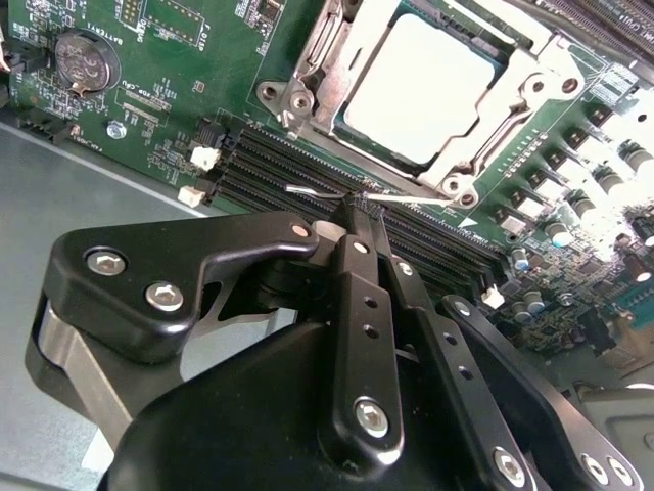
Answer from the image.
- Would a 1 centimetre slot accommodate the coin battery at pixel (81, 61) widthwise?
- No
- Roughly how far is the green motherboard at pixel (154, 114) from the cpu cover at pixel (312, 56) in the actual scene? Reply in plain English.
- Straight-line distance, the green motherboard at pixel (154, 114) to the cpu cover at pixel (312, 56): 7.2 centimetres.
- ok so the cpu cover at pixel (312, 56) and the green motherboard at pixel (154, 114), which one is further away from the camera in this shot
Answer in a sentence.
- Between the cpu cover at pixel (312, 56) and the green motherboard at pixel (154, 114), the object deeper in the scene is the green motherboard.
